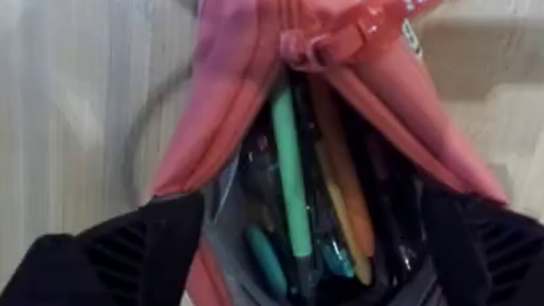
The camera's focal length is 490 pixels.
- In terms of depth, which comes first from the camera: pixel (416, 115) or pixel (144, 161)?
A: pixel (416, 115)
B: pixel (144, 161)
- A
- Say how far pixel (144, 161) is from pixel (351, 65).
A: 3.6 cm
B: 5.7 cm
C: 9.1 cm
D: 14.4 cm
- D
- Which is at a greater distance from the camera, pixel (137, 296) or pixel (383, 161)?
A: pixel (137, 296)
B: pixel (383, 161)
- B
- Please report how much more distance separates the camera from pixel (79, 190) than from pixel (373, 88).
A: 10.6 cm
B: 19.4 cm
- A
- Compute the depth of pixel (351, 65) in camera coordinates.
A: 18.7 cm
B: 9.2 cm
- A
